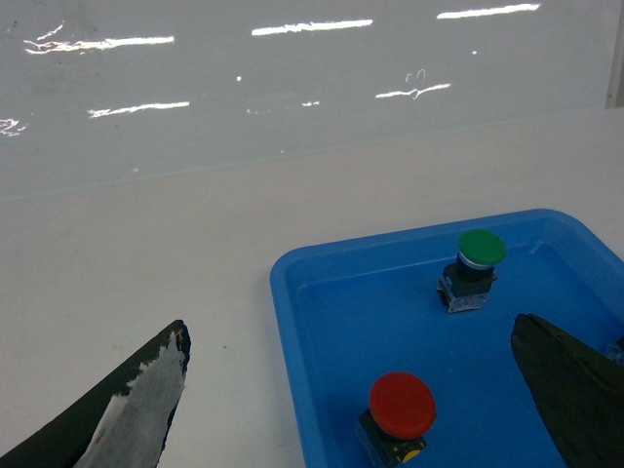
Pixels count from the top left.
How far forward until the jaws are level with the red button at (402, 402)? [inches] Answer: 2.9 inches forward.
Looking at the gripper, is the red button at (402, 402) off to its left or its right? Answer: Right.
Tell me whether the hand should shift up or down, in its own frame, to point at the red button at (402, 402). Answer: Down.
